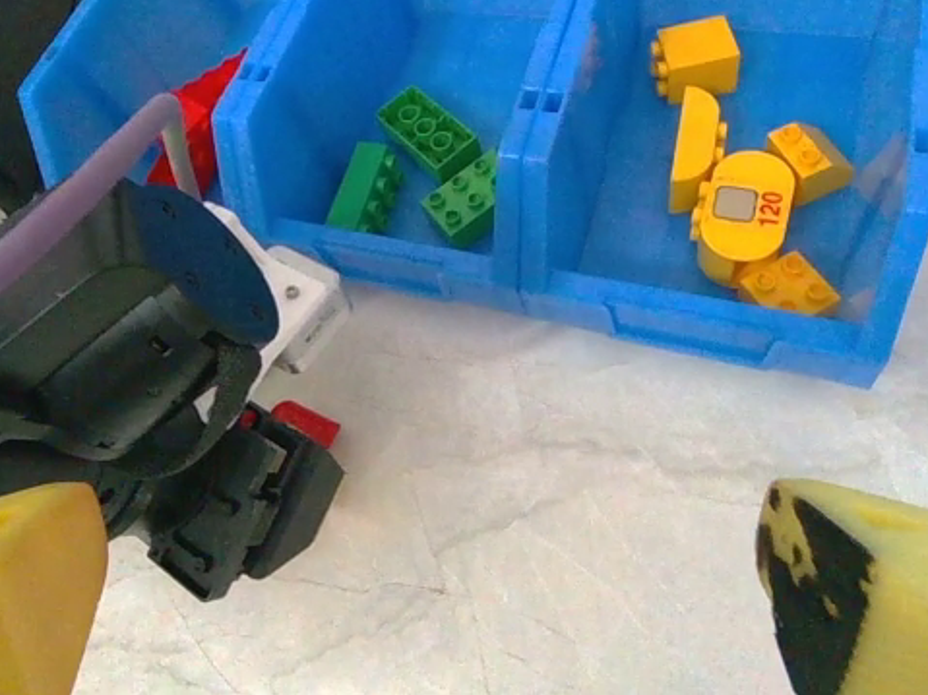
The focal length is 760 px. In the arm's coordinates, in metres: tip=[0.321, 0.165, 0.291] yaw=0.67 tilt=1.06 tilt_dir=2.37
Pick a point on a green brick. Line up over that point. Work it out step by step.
Green brick: at (415, 120)
Going straight down, the gripper lands at: (579, 677)
Gap right in the picture ≈ -0.061 m
Gap up in the picture ≈ 0.293 m
Picture right, in the arm's axes = (cos(yaw), sin(yaw)) = (cos(0.67), sin(0.67)) = (0.784, 0.621)
Picture up, in the arm's axes = (-sin(yaw), cos(yaw)) = (-0.621, 0.784)
Move = gap right * picture right + gap up * picture up = -0.061 * (0.784, 0.621) + 0.293 * (-0.621, 0.784) = (-0.230, 0.192) m
New position = tip + move = (0.321, 0.165) + (-0.230, 0.192) = (0.091, 0.357) m
Distance to move = sqrt((-0.230)^2 + 0.192^2) = 0.300 m
Already lined up (within 0.02 m)? 0.300 >= 0.02, so no
